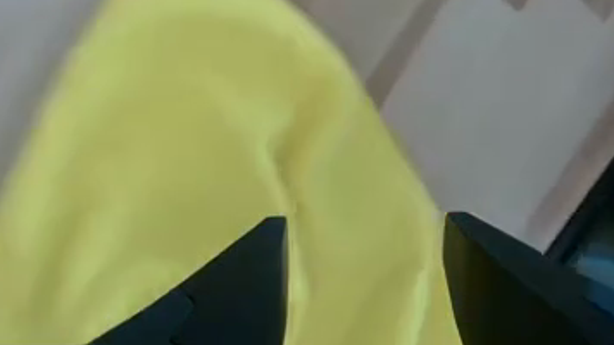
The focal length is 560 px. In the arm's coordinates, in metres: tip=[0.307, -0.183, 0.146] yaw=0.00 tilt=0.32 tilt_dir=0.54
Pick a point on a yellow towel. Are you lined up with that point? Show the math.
Yellow towel: at (209, 130)
Where the gripper would land: (247, 129)
Offset right in the picture: about -0.016 m
Offset up in the picture: about 0.001 m
Picture right, in the arm's axes = (cos(yaw), sin(yaw)) = (cos(0.00), sin(0.00)) = (1.000, 0.000)
Picture up, in the arm's axes = (-sin(yaw), cos(yaw)) = (0.000, 1.000)
Move = offset right * picture right + offset up * picture up = -0.016 * (1.000, 0.000) + 0.001 * (0.000, 1.000) = (-0.016, 0.001) m
New position = tip + move = (0.307, -0.183) + (-0.016, 0.001) = (0.291, -0.182) m
Distance to move = sqrt((-0.016)^2 + 0.001^2) = 0.016 m
Lined up (within 0.02 m)? 0.016 < 0.02, so yes
